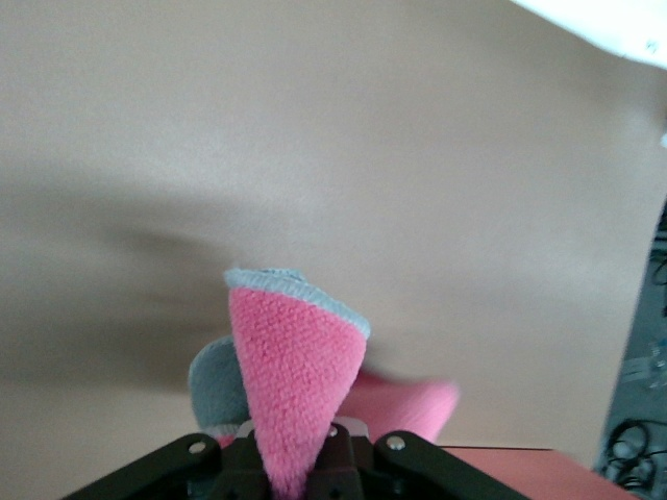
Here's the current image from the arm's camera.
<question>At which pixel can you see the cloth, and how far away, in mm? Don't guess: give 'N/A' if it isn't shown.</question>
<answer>297,391, 105 mm</answer>
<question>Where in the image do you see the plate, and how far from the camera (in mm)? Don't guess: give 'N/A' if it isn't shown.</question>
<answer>N/A</answer>
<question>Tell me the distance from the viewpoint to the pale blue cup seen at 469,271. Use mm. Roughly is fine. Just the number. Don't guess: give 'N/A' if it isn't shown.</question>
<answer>N/A</answer>
